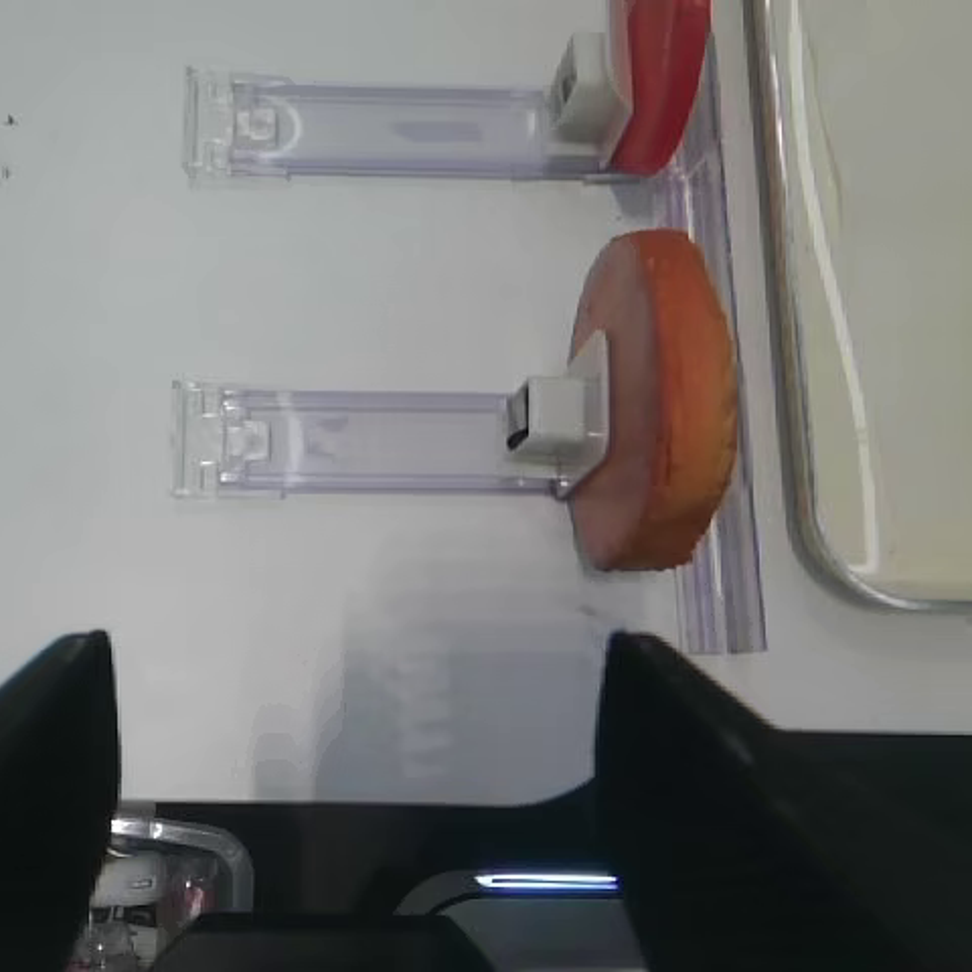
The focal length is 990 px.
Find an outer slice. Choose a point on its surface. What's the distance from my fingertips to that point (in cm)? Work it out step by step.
Where the fingertips would meet: at (358, 670), depth ~ 12.1 cm
Outer slice: at (646, 505), depth ~ 24.2 cm
Forward = object depth - fingertip depth = 24.2 - 12.1 = 12.1 cm
Right of the fingertips ~ 7.1 cm
Down from the fingertips ~ -1.2 cm
Straight-line distance = sqrt(forward**2 + right**2 + down**2) = sqrt(12.1**2 + 7.1**2 + (-1.2)**2) = 14.1 cm
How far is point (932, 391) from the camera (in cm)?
33.7
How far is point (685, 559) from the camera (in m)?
0.256
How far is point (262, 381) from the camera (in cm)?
33.2
